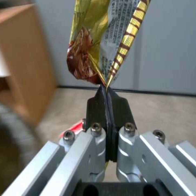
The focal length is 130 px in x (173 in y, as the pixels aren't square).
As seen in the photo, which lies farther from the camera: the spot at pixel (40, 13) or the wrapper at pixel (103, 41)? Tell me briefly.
The spot at pixel (40, 13) lies farther out.
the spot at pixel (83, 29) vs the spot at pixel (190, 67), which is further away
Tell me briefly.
The spot at pixel (190, 67) is further.
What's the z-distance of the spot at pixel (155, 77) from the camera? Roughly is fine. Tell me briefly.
Estimated at 74 centimetres.
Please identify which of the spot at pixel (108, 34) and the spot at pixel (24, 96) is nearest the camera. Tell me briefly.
The spot at pixel (108, 34) sits closer.
